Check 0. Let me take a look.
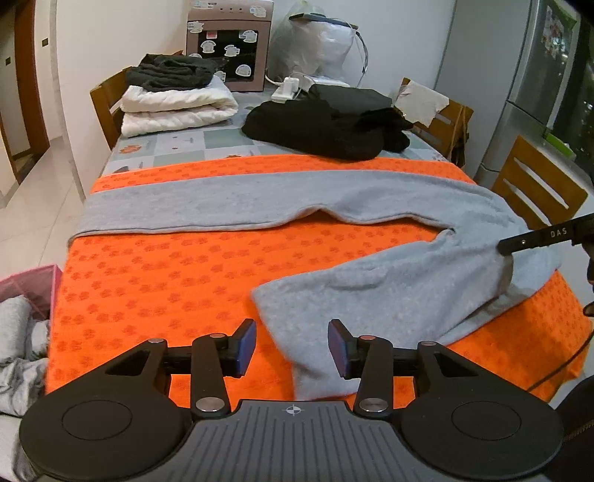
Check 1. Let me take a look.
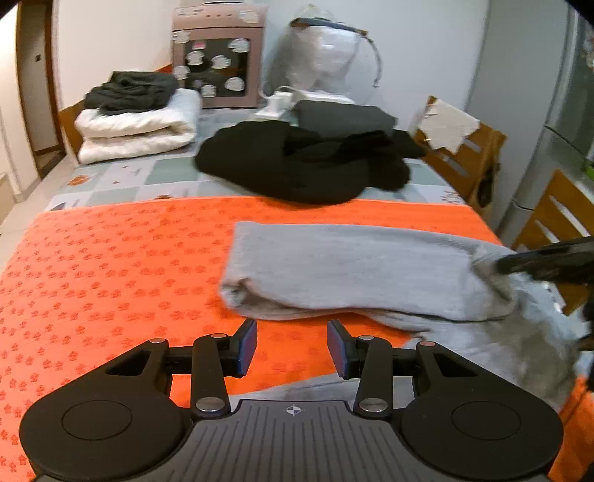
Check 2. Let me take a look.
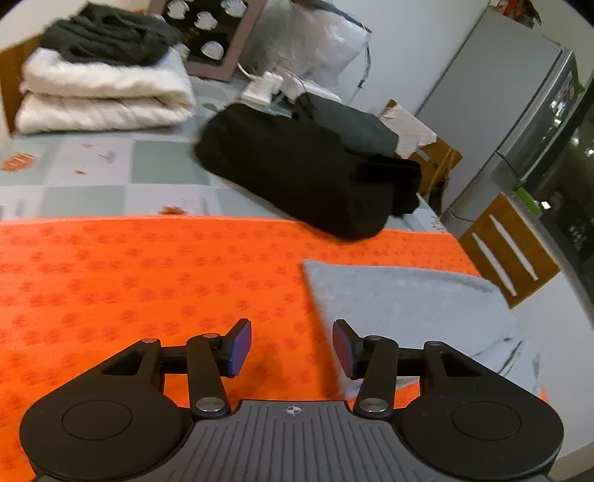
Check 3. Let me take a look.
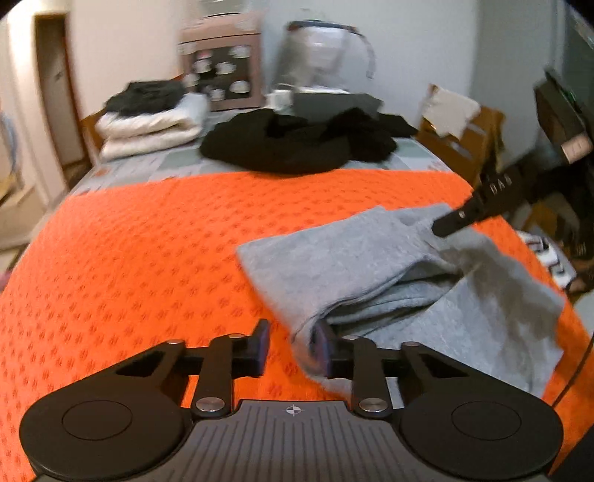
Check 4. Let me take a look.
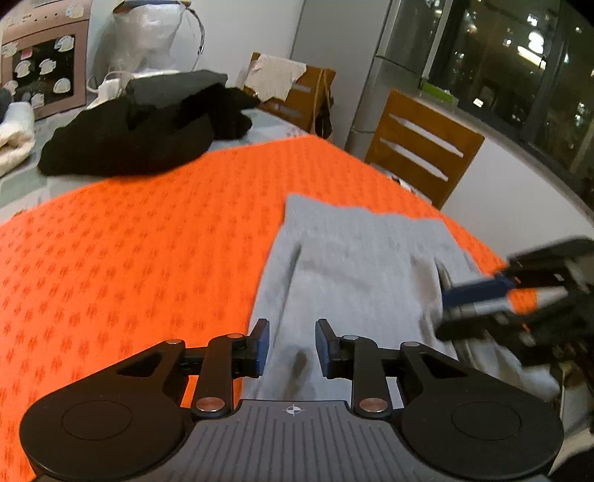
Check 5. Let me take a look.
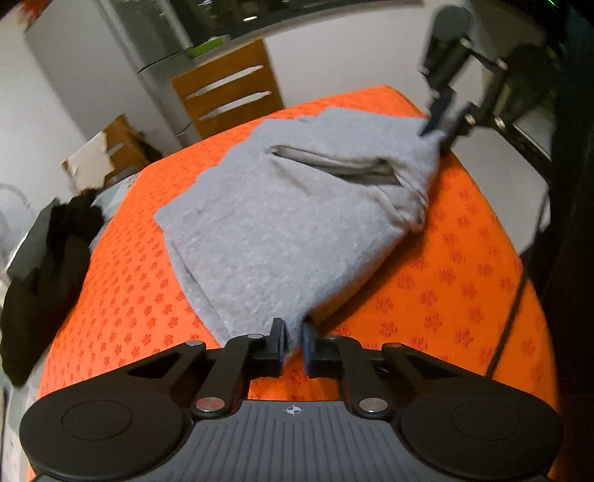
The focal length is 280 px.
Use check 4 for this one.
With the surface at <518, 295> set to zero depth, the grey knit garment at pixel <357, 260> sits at -5cm.
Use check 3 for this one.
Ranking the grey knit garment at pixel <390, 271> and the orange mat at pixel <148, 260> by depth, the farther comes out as the orange mat.
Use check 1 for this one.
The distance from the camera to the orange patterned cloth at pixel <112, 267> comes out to 26cm.
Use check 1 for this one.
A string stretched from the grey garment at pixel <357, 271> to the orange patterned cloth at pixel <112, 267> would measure 27cm.
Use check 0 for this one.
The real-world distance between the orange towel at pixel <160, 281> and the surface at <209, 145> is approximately 34cm.
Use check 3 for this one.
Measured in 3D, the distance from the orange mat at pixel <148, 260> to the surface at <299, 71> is 74cm.
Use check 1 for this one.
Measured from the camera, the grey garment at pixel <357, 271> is 29cm away.
